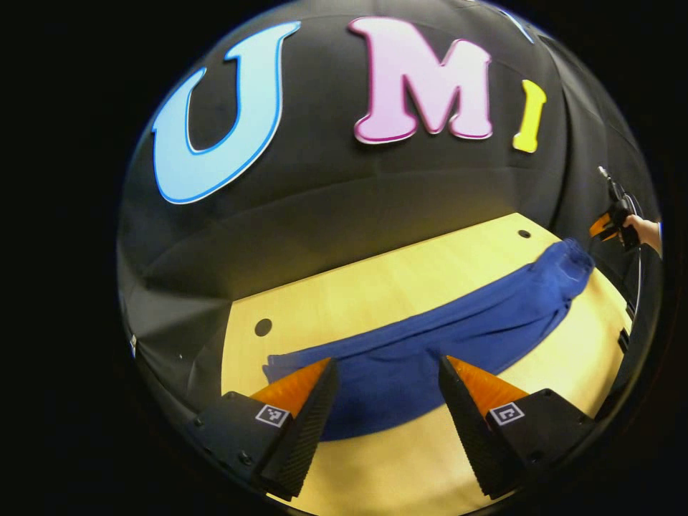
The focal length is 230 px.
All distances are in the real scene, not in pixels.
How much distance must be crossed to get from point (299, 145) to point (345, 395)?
0.467 metres

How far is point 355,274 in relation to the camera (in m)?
0.557

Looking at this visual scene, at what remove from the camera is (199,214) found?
376 mm

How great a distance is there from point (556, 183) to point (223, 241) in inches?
39.12

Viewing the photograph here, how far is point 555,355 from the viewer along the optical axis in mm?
232

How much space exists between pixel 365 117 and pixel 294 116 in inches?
4.64

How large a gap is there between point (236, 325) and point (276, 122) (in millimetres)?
507

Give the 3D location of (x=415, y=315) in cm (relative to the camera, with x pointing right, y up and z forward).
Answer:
(13.6, -12.9, 41.7)

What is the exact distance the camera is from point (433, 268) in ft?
1.681

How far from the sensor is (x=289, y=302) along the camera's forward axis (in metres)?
0.535

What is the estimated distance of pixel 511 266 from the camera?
44.2cm

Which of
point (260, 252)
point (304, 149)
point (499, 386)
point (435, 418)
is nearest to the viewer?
point (499, 386)

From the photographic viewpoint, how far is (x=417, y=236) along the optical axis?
0.541 meters

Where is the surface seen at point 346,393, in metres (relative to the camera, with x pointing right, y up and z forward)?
(-0.007, -0.248, 0.314)

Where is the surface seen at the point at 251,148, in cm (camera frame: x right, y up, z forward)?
(-15.7, 19.6, 31.0)

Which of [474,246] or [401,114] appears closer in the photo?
[401,114]

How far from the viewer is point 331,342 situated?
1.349ft

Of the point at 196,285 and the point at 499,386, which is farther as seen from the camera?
the point at 196,285

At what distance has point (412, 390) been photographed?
0.944 ft

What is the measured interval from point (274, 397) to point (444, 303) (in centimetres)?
40.9

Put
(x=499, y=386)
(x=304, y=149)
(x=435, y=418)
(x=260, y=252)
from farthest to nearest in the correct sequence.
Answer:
(x=260, y=252), (x=304, y=149), (x=435, y=418), (x=499, y=386)

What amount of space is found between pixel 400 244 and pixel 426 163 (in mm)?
235

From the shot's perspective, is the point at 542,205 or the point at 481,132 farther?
the point at 542,205
